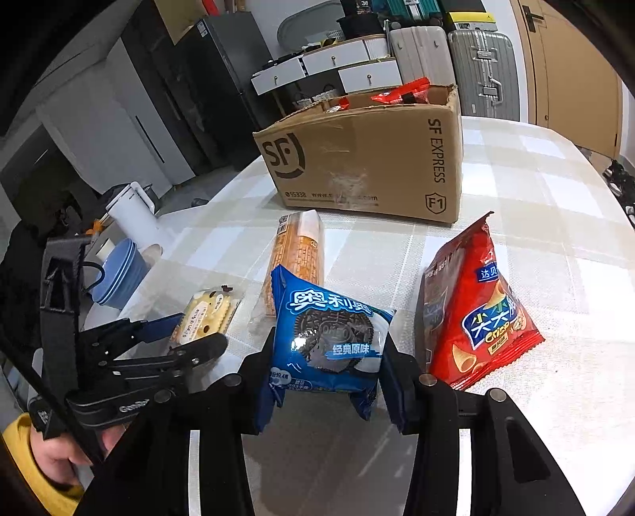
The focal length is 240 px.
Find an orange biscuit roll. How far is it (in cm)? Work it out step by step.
Position in the image: (298, 254)
Opposite edges: (268, 263), (323, 263)
Apparent size = 323 - 268 = 55 px
Real size ≈ 4.6 cm
Distance = focal length * real size / apparent size = 240 * 4.6 / 55 = 20.1 cm
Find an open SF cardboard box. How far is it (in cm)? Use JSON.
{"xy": [357, 159], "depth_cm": 19.2}
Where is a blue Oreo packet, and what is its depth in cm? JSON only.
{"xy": [330, 330], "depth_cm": 9.8}
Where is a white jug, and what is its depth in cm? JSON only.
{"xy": [135, 214], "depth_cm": 69.0}
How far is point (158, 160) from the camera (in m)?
2.549
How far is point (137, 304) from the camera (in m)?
0.288
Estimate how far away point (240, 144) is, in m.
1.917
